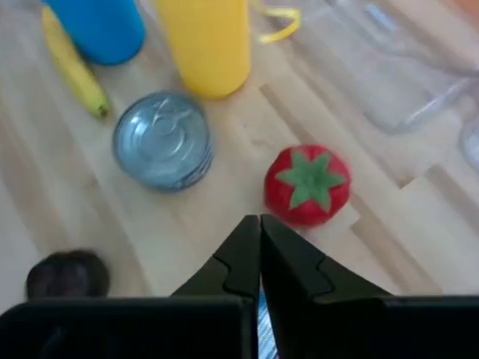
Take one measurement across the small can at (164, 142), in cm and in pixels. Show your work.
True size ~ 8.2 cm
Endpoints: (115, 156), (208, 130)
Size in the image = sqrt((208 - 115)**2 + (156 - 130)**2) = 97 px
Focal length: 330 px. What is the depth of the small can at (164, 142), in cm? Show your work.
Depth = focal length * true size / size in the image = 330 * 8.2 / 97 = 27.9 cm
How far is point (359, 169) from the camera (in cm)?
28.7
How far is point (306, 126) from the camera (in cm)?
30.4
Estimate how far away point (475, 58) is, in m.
0.313
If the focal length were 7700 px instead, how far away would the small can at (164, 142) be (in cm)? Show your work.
Depth = focal length * true size / size in the image = 7700 * 8.2 / 97 = 650.9 cm
